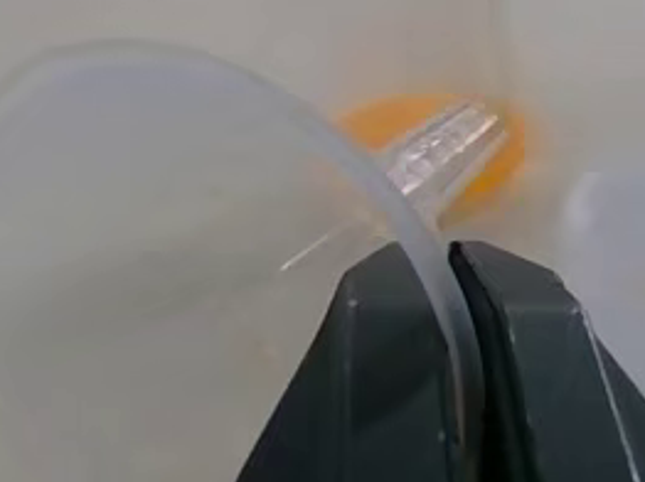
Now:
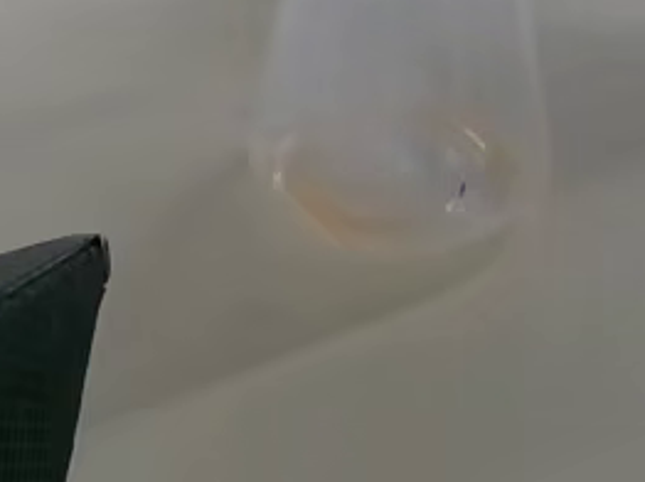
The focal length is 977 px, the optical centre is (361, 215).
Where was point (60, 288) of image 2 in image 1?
on the gripper
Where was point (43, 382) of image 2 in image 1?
on the gripper
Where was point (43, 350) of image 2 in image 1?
on the gripper
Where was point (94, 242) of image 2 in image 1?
on the gripper
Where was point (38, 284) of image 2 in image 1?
on the gripper
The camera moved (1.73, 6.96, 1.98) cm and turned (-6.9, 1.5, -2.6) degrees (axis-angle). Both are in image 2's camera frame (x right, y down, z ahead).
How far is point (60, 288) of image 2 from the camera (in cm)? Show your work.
In image 1: it moves with the camera, so can't triangulate
Depth by eye ≈ 8.8 cm
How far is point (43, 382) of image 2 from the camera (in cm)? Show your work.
In image 1: it moves with the camera, so can't triangulate
Depth by eye ≈ 8.2 cm
